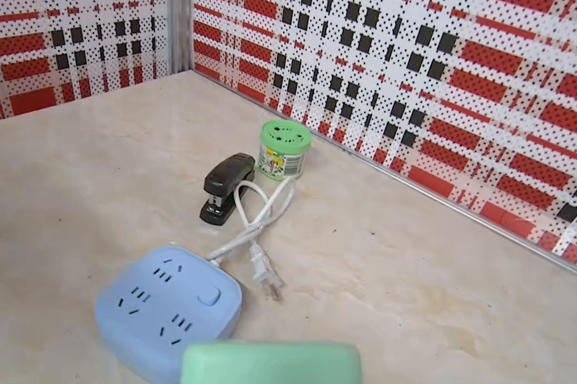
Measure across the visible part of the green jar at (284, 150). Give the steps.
Physical span ≈ 5.8 cm
Edge pixels: (260, 147), (305, 153)
Span in the image = sqrt((305 - 260)^2 + (153 - 147)^2) = 45 px
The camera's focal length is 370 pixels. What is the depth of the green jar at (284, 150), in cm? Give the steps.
Distance = focal length * physical span / span in the image = 370 * 5.8 / 45 = 47.7 cm
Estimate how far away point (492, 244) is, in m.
0.47
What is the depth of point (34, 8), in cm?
53.7
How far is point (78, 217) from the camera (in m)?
0.40
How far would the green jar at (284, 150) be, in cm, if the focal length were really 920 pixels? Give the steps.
Distance = focal length * physical span / span in the image = 920 * 5.8 / 45 = 118.6 cm
